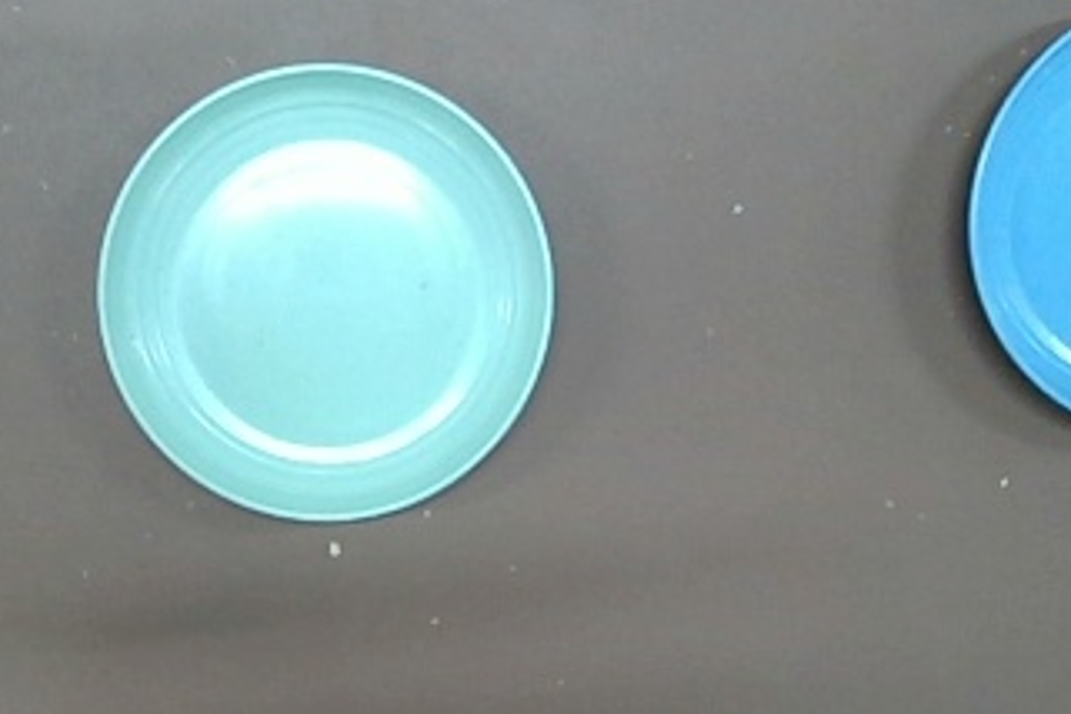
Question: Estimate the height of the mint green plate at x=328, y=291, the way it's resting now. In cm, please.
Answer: 1.9 cm

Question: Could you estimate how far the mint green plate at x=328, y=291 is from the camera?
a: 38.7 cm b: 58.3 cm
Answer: b

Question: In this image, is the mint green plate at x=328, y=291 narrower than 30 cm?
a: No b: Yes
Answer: b

